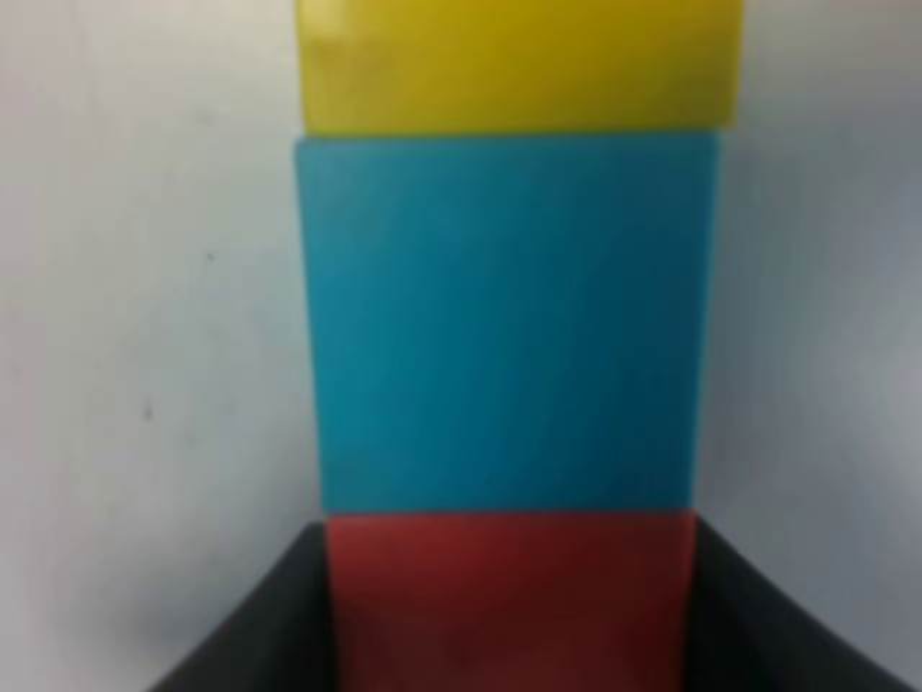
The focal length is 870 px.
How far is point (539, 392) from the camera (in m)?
0.100
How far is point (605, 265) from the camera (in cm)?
9.6
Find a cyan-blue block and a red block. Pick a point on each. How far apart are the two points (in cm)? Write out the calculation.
Cyan-blue block: at (507, 284), depth ≈ 9.7 cm
Red block: at (542, 601), depth ≈ 10.6 cm
Difference across the image ≈ 3.8 cm
Depth difference = 10.6 − 9.7 = 0.9 cm
Straight-line distance = √(difference across the image² + depth difference²) = √(3.8² + 0.9²) = 3.9 cm
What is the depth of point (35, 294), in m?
0.119
